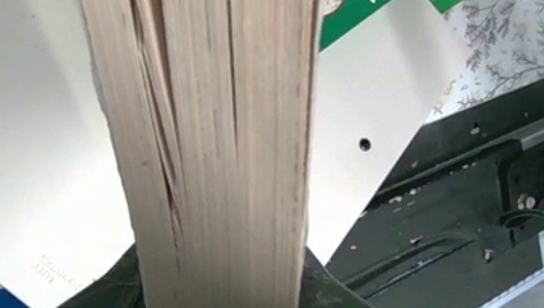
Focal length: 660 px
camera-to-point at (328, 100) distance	40.1 cm
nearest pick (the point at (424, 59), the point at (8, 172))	the point at (8, 172)
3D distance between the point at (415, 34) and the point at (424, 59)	1.8 cm
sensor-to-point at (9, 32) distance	31.1 cm
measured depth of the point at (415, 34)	43.8 cm
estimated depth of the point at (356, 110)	41.0 cm
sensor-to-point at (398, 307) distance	48.8 cm
